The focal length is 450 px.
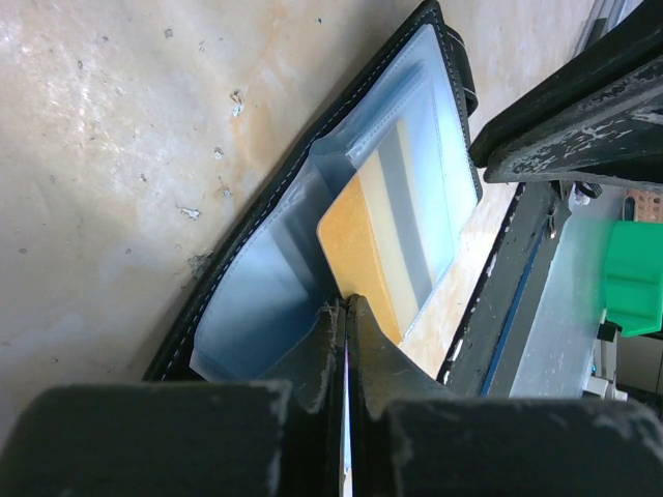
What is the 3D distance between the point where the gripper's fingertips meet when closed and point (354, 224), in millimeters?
31

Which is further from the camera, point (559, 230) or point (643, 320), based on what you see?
point (643, 320)

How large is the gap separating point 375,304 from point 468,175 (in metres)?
0.077

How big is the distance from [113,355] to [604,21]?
518 millimetres

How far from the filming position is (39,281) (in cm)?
8.6

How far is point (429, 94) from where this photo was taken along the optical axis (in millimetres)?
155

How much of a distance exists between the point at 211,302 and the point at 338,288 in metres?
0.039

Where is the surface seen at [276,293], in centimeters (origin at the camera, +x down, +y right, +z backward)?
(1.3, -1.6, -12.7)

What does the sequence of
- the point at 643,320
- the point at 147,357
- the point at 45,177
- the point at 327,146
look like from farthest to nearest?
the point at 643,320
the point at 327,146
the point at 147,357
the point at 45,177

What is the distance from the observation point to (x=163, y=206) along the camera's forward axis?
10.4 cm

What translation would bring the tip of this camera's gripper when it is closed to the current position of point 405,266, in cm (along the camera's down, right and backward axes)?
(-1.3, 2.2, -1.3)

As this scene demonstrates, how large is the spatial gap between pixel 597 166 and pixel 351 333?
0.083m

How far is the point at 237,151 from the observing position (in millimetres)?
118

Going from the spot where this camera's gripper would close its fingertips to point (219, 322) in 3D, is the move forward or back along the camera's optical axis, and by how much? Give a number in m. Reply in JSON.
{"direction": "back", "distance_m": 0.035}

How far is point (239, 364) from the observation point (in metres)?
0.119

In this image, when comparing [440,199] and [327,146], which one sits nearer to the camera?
[327,146]

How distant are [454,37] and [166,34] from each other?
4.81 inches

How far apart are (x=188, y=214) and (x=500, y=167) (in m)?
0.078

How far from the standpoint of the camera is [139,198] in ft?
0.326

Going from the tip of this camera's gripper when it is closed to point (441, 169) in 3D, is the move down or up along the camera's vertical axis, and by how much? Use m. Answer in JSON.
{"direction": "up", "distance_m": 0.050}

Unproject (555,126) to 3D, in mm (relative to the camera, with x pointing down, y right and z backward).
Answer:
(-29, 53, -103)

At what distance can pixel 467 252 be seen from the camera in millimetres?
254

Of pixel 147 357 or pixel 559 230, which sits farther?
pixel 559 230

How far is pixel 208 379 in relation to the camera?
0.112 metres

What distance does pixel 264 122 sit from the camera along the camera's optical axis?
4.87 inches

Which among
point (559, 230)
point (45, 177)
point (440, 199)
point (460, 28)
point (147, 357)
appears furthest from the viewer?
point (559, 230)

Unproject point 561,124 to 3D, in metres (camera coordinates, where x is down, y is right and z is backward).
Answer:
(-0.029, 0.054, -0.102)
